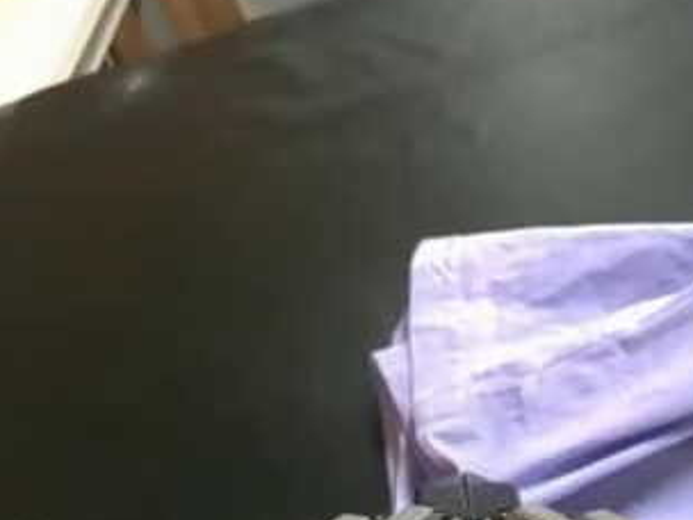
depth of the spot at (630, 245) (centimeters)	28
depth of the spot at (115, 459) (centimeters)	33
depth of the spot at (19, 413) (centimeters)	37
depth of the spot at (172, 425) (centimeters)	33
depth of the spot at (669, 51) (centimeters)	42
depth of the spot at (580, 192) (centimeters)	36
